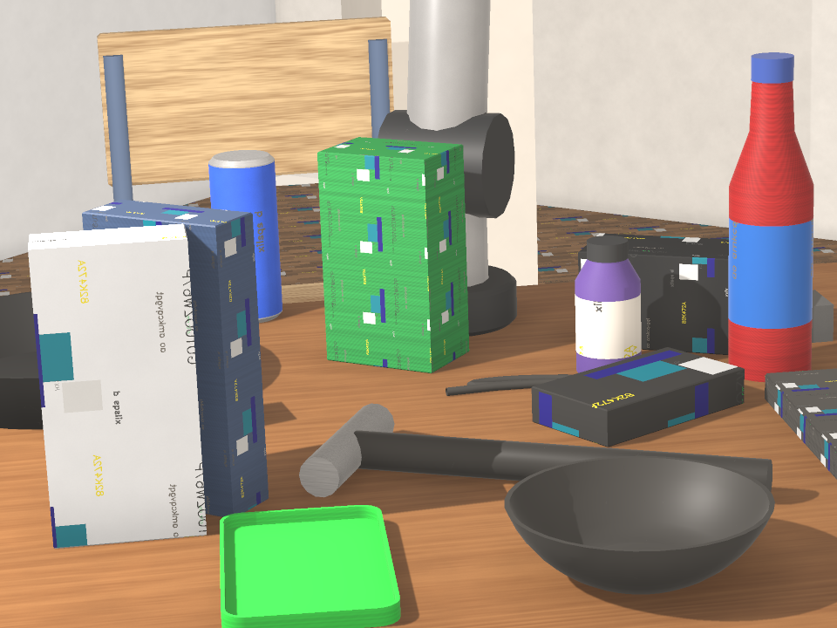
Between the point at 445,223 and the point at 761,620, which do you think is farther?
the point at 445,223

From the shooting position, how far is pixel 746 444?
56.64 inches

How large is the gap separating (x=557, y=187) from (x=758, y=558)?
4.481 metres

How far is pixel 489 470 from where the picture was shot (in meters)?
1.378

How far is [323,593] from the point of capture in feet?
3.983

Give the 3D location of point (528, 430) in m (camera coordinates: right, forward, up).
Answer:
(0.075, 1.482, -0.079)

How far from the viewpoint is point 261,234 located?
1.742m

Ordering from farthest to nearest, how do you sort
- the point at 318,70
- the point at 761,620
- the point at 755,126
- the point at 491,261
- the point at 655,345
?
the point at 491,261
the point at 318,70
the point at 655,345
the point at 755,126
the point at 761,620

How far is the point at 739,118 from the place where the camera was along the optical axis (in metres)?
5.341

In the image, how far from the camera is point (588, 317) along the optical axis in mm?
1580

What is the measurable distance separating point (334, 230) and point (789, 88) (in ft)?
1.148

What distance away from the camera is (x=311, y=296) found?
10.416 feet

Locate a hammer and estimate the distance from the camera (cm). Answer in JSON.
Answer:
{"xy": [462, 455], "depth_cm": 138.1}

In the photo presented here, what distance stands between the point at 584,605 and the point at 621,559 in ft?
0.152

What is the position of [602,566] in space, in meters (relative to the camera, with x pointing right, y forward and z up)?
(0.098, 1.169, -0.135)

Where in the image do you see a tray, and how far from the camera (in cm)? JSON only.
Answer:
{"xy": [307, 569], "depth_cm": 124.9}

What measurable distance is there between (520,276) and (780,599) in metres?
2.278

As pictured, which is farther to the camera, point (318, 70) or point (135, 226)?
point (318, 70)

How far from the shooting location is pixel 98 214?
1.331 m
